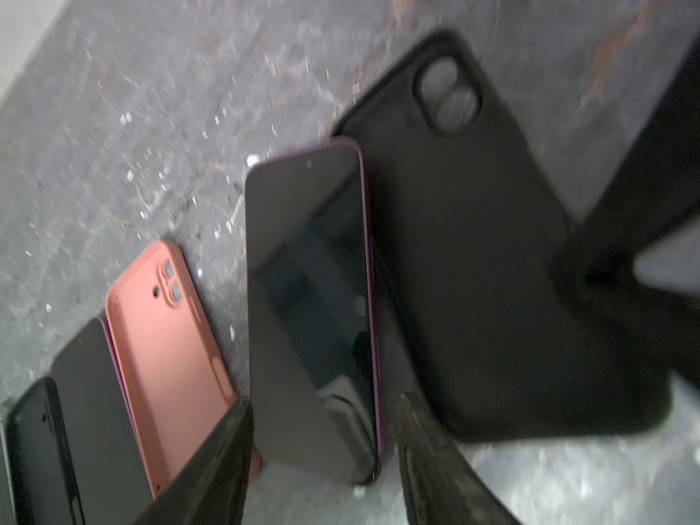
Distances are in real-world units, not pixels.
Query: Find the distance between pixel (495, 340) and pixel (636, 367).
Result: Just about 4.3 centimetres.
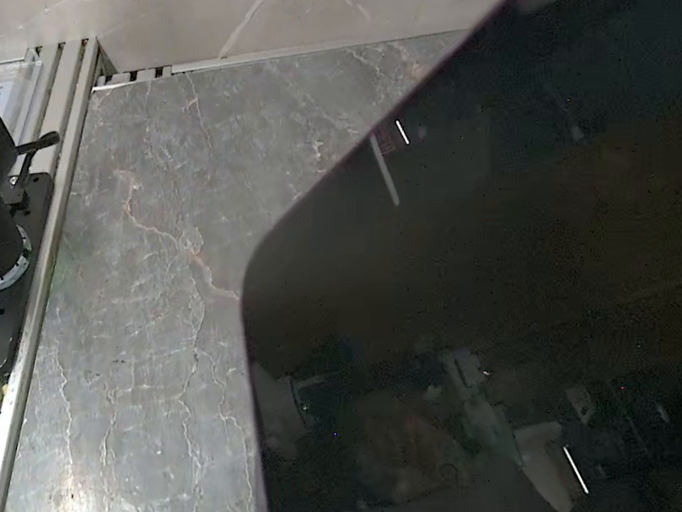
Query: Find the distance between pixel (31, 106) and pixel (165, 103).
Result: Just about 15.2 centimetres.
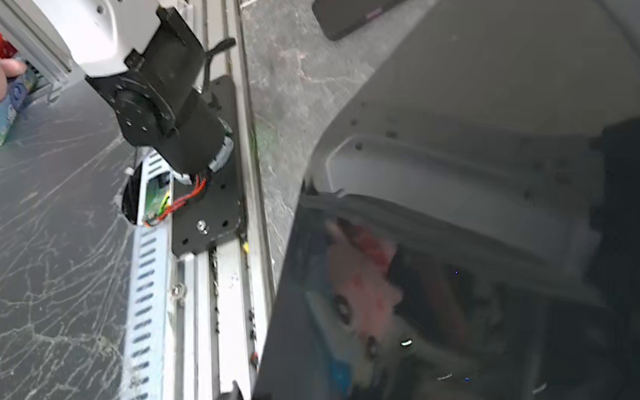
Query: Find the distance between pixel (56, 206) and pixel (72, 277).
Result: Just about 10.8 centimetres.
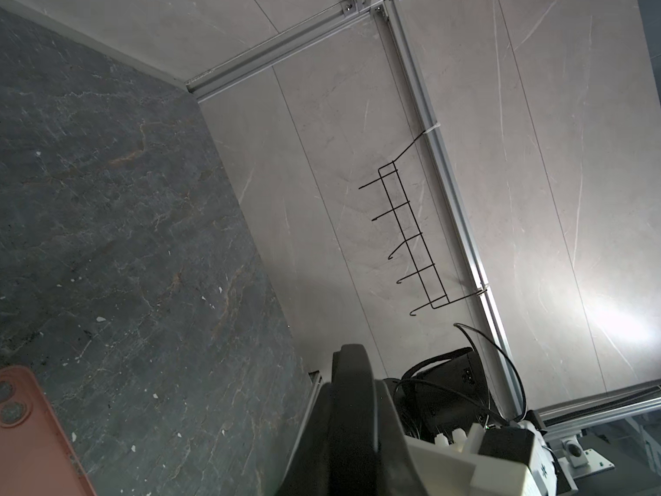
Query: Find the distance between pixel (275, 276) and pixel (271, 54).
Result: Just about 49.6 centimetres.
